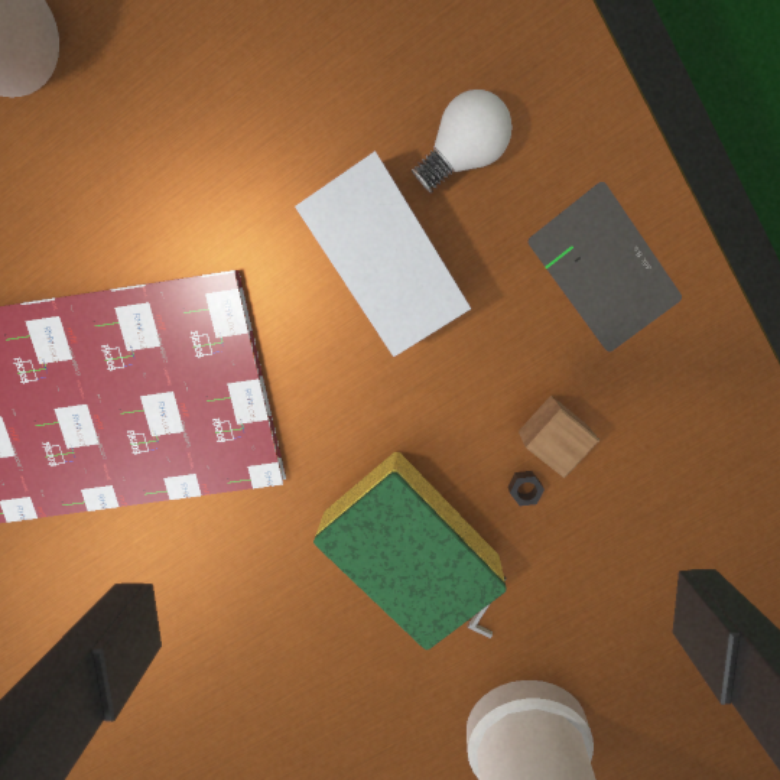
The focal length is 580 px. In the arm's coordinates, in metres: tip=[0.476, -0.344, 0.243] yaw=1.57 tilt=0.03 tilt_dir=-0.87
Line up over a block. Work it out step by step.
Block: pixel (383, 254)
Going straight down, the gripper lands at: (423, 360)
Offset right in the image ≈ -0.020 m
Offset up in the image ≈ 0.065 m
Image right, in the arm's axes = (cos(yaw), sin(yaw)) = (cos(1.57), sin(1.57)) = (0.001, 1.000)
Image up, in the arm's axes = (-sin(yaw), cos(yaw)) = (-1.000, 0.001)
Move = offset right · image right + offset up · image up = -0.020 · (0.001, 1.000) + 0.065 · (-1.000, 0.001) = (-0.065, -0.020) m
Target = tip + move = (0.476, -0.344) + (-0.065, -0.020) = (0.411, -0.364) m
Distance to move = √((-0.065)² + (-0.020)²) = 0.068 m
Lined up already (within 0.02 m)? 0.068 ≥ 0.02, so no
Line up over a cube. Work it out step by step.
Cube: pixel (558, 436)
Going straight down, the gripper lands at: (423, 360)
Offset right in the image ≈ 0.078 m
Offset up in the image ≈ -0.040 m
Image right, in the arm's axes = (cos(yaw), sin(yaw)) = (cos(1.57), sin(1.57)) = (0.001, 1.000)
Image up, in the arm's axes = (-sin(yaw), cos(yaw)) = (-1.000, 0.001)
Move = offset right · image right + offset up · image up = 0.078 · (0.001, 1.000) + (-0.040) · (-1.000, 0.001) = (0.040, 0.078) m
Target = tip + move = (0.476, -0.344) + (0.040, 0.078) = (0.516, -0.266) m
Distance to move = √(0.040² + 0.078²) = 0.088 m
Lined up already (within 0.02 m)? 0.088 ≥ 0.02, so no
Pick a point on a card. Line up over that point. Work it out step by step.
Card: pixel (604, 267)
Going straight down, the gripper lands at: (423, 360)
Offset right in the image ≈ 0.107 m
Offset up in the image ≈ 0.054 m
Image right, in the arm's axes = (cos(yaw), sin(yaw)) = (cos(1.57), sin(1.57)) = (0.001, 1.000)
Image up, in the arm's axes = (-sin(yaw), cos(yaw)) = (-1.000, 0.001)
Move = offset right · image right + offset up · image up = 0.107 · (0.001, 1.000) + 0.054 · (-1.000, 0.001) = (-0.054, 0.107) m
Target = tip + move = (0.476, -0.344) + (-0.054, 0.107) = (0.422, -0.237) m
Distance to move = √((-0.054)² + 0.107²) = 0.120 m
Lined up already (within 0.02 m)? 0.120 ≥ 0.02, so no
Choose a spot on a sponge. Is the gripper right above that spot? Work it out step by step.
Sponge: pixel (410, 552)
Going straight down, the gripper lands at: (423, 360)
Offset right in the image ≈ -0.009 m
Offset up in the image ≈ -0.110 m
Image right, in the arm's axes = (cos(yaw), sin(yaw)) = (cos(1.57), sin(1.57)) = (0.001, 1.000)
Image up, in the arm's axes = (-sin(yaw), cos(yaw)) = (-1.000, 0.001)
Move = offset right · image right + offset up · image up = -0.009 · (0.001, 1.000) + (-0.110) · (-1.000, 0.001) = (0.110, -0.009) m
Target = tip + move = (0.476, -0.344) + (0.110, -0.009) = (0.586, -0.353) m
Distance to move = √(0.110² + (-0.009)²) = 0.110 m
Lined up (within 0.02 m)? 0.110 ≥ 0.02, so no
